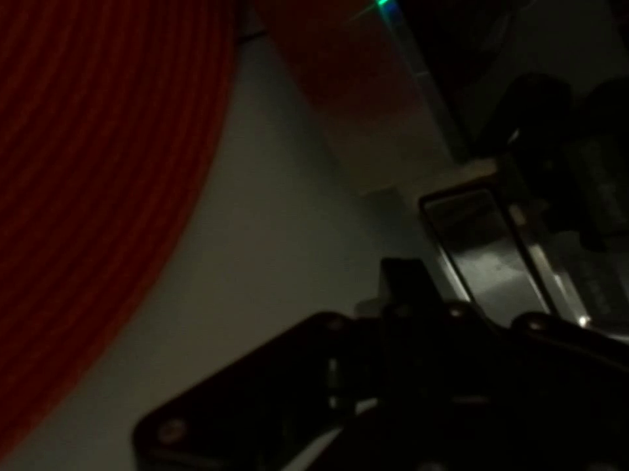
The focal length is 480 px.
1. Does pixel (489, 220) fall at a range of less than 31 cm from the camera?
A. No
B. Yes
B. Yes
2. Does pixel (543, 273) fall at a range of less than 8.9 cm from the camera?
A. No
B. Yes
A. No
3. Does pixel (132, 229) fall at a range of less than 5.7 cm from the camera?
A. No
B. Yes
A. No
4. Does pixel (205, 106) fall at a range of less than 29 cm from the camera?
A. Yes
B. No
A. Yes
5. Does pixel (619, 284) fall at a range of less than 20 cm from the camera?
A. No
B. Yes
B. Yes
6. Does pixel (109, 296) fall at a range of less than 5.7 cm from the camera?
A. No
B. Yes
A. No
